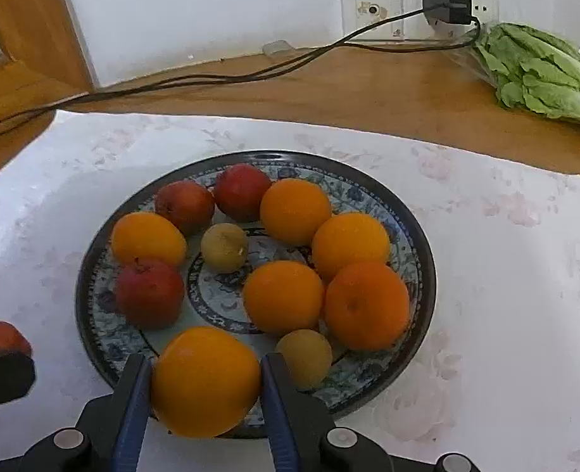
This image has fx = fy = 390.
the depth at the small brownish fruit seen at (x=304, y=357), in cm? 14.2 cm
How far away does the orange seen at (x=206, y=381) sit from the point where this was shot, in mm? 101 mm
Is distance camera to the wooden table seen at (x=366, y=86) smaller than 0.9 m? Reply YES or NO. YES
